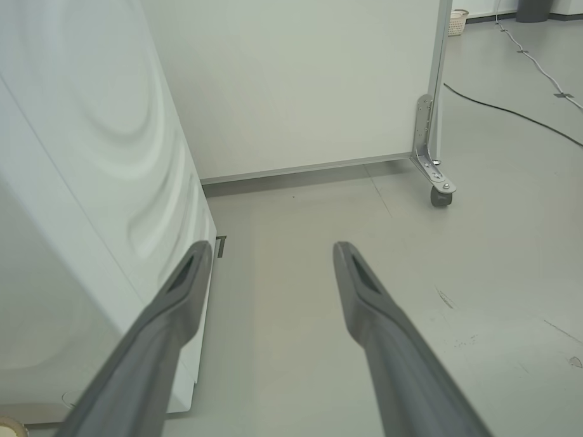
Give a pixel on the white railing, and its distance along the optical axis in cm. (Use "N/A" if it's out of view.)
N/A

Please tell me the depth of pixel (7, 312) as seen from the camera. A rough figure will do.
26 cm.

